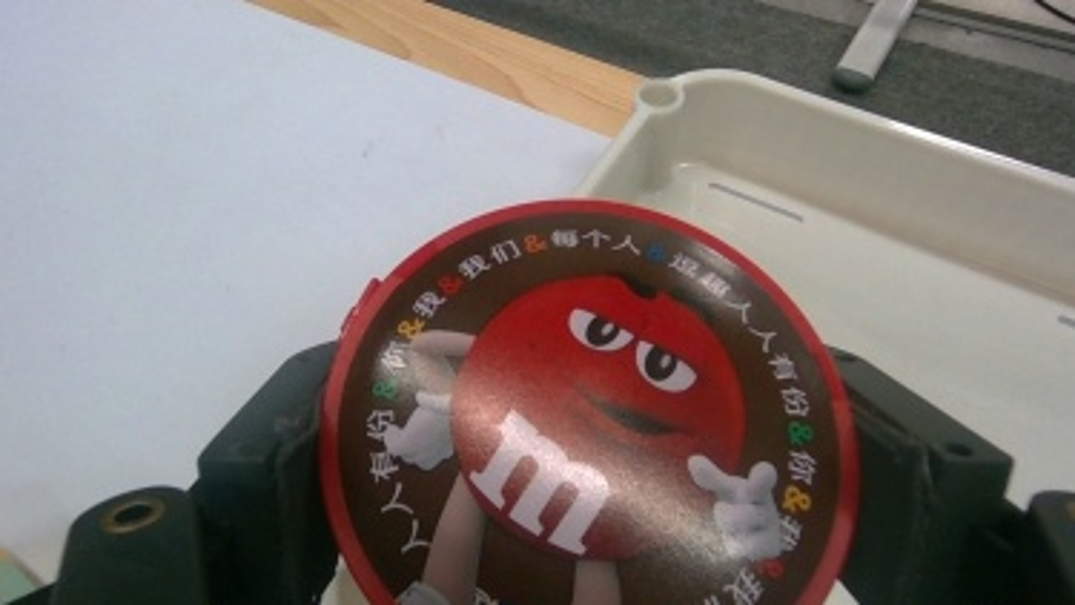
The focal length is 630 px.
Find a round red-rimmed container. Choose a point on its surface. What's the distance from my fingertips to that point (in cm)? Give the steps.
Where the fingertips would meet: pixel (564, 379), depth ≈ 11.2 cm
Round red-rimmed container: pixel (589, 457), depth ≈ 7.3 cm
Forward = object depth - fingertip depth = 7.3 - 11.2 = -3.9 cm
Right of the fingertips ≈ 0.0 cm
Down from the fingertips ≈ 0.7 cm
Distance = √(forward² + right² + down²) = √((-3.9)² + 0.0² + 0.7²) = 4.0 cm
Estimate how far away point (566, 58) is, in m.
0.300
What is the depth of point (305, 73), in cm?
28.0
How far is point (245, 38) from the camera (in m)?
0.295
